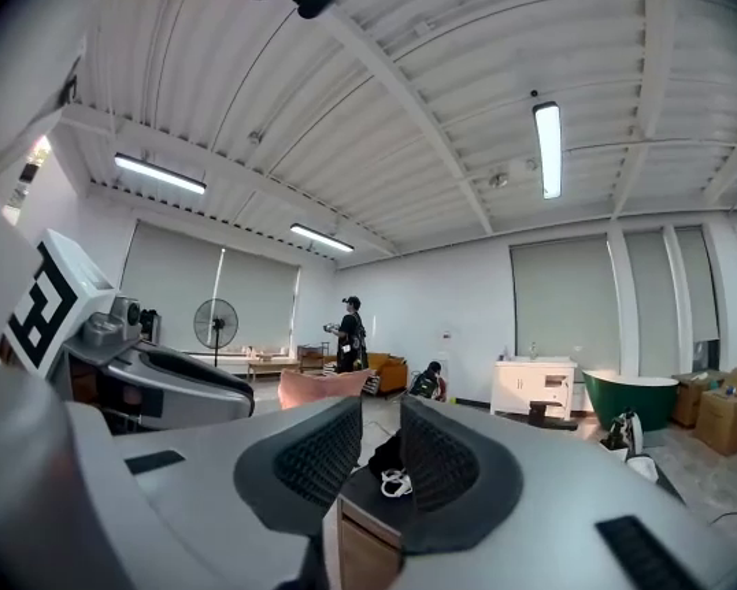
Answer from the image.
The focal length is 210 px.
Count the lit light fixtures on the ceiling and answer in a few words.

Three lights

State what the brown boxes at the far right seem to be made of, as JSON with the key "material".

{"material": "cardboard"}

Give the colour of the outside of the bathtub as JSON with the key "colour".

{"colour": "green"}

Please report the distance between the lens and the spot at pixel 392,475. [cm]

39

Quick one: the spot at pixel 293,282 or the spot at pixel 514,407, which is farther out from the camera?

spot at pixel 293,282

Which is the more distant of the spot seen at 382,463 and the spot at pixel 492,197?

spot at pixel 492,197

